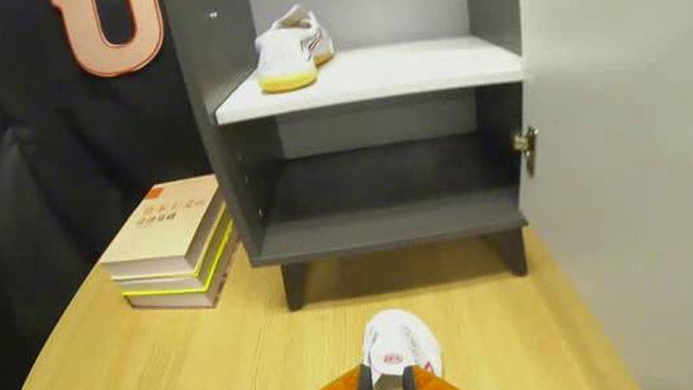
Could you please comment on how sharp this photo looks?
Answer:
The photo looks somewhat soft and blurry, with little fine detail.
depth of the yellow sole near x=289, y=82
A rough figure will do. Use a full sentence.
Answer:
From the look of it, the yellow sole near x=289, y=82 is 16 inches from the camera.
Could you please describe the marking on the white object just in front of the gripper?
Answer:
It has a small red oval-shaped mark on it.
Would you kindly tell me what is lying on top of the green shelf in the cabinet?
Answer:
The shelf is white; a shoe is on it.
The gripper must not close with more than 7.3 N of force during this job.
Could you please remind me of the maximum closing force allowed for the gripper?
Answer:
7.3 N
